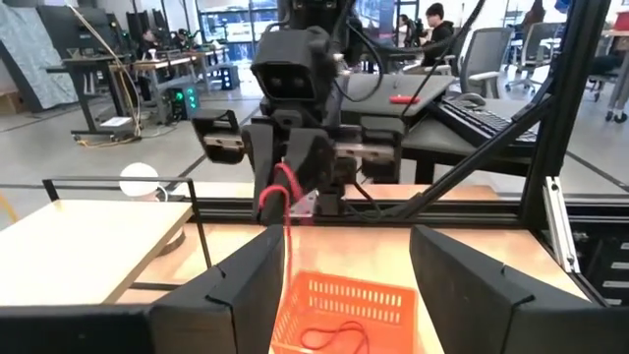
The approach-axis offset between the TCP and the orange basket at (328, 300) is 0.238 m.
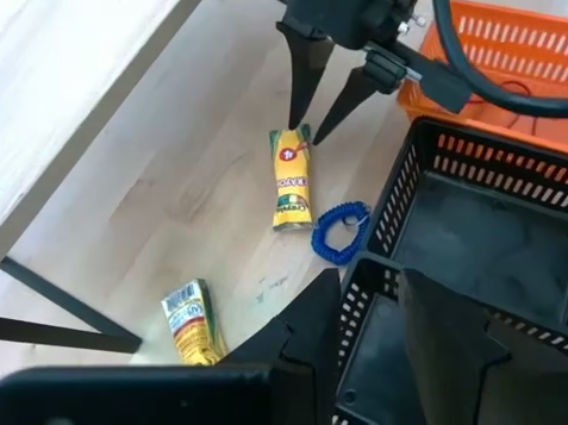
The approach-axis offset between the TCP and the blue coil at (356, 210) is 0.194 m.
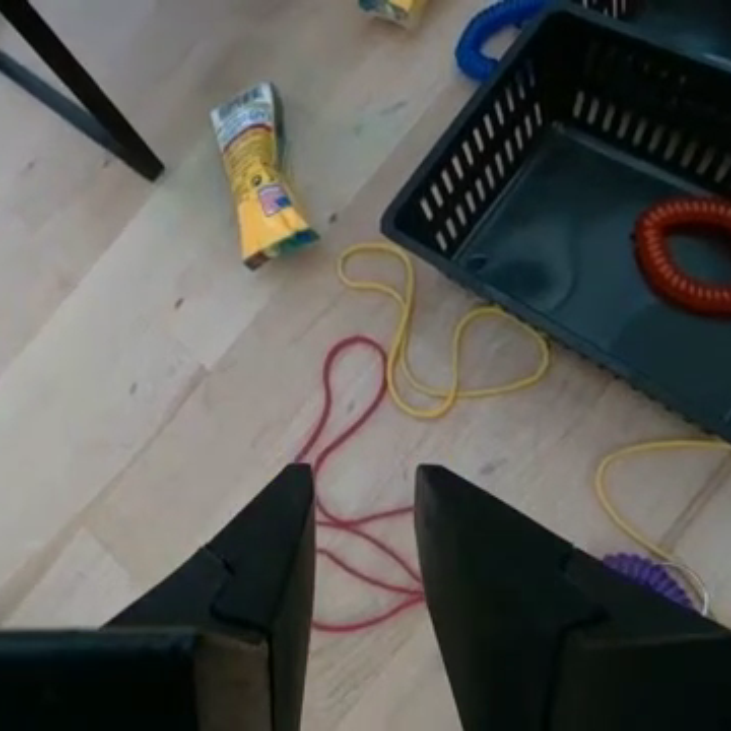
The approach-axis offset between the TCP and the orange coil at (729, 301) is 0.138 m.
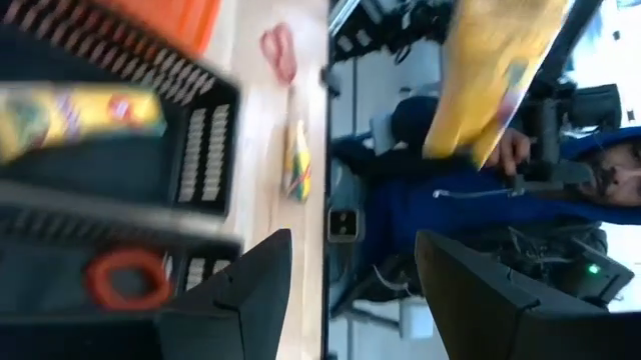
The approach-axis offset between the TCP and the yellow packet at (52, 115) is 0.082 m.
